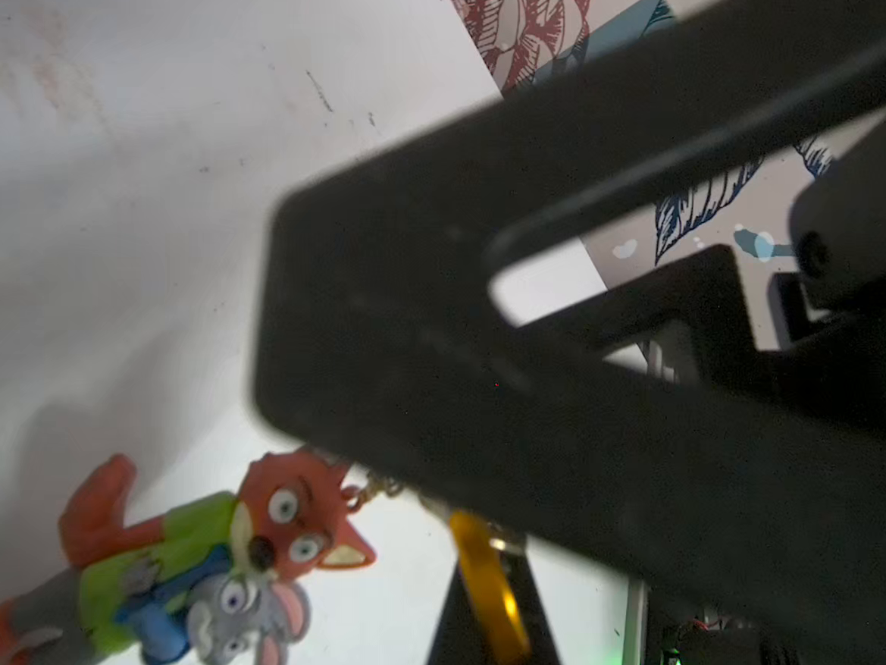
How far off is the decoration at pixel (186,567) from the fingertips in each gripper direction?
left 2.5 inches, down 0.4 inches, forward 0.2 inches
